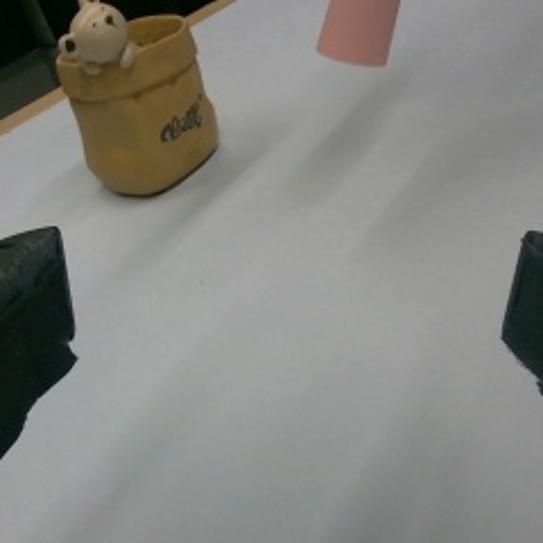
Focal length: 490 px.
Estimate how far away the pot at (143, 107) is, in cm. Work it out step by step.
Real size ≈ 7.5 cm
Edge pixels: (72, 112), (199, 71)
Size in pixels = √((199 - 72)² + (112 - 71)²) = 133 px
Distance = focal length · real size / size in pixels = 490 · 7.5 / 133 = 27.6 cm
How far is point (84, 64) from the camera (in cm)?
24.3
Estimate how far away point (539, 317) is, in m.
0.085
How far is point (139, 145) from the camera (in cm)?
27.0
